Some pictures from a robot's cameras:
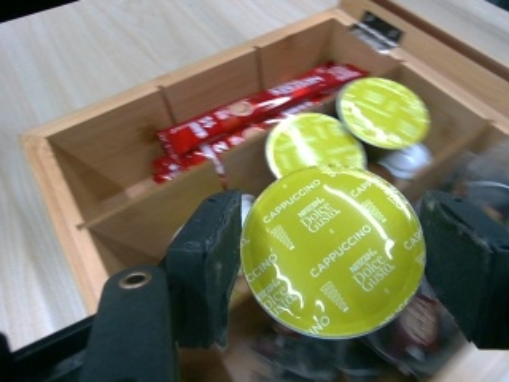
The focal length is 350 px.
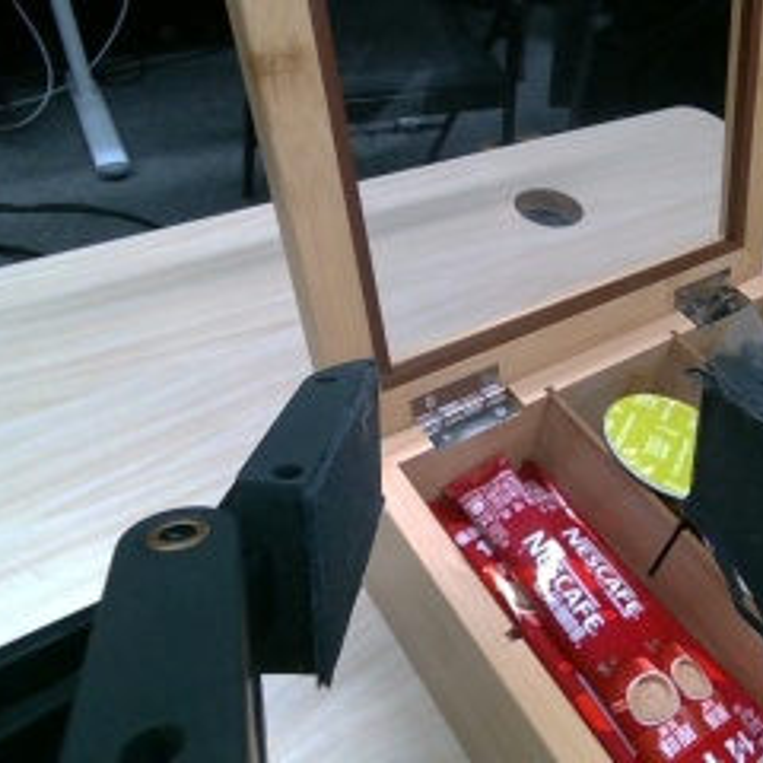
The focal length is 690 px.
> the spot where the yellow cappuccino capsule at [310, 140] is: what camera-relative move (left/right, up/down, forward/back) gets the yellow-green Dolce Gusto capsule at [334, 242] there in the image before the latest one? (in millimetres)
Left 3 mm; up 41 mm; forward 99 mm.
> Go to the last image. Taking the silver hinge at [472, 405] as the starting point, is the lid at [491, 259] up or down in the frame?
Up.
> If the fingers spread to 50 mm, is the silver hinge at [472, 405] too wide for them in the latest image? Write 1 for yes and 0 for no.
0
